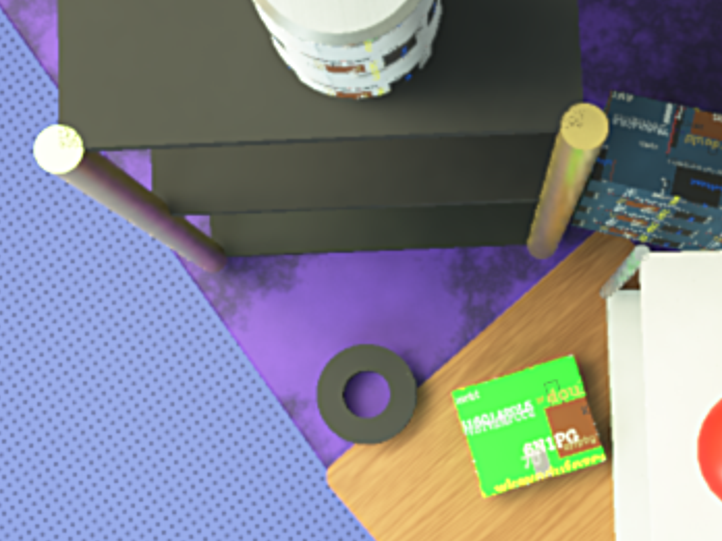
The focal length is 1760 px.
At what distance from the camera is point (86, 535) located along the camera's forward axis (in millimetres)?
2013

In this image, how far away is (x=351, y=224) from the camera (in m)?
1.211

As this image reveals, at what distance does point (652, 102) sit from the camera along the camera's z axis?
1001 mm

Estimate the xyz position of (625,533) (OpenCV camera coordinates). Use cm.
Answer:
(17.7, 17.6, 117.7)

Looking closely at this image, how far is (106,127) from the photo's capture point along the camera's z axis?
0.768 meters

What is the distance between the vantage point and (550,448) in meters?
1.173

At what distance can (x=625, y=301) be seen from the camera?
3.911 feet

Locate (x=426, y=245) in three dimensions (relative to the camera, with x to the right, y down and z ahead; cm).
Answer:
(4.5, -1.7, 120.7)

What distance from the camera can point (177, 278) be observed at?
6.677 ft

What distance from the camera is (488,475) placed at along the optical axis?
3.852 feet

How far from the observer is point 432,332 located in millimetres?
1212

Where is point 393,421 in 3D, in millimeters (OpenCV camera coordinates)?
(22, 102, 1189)
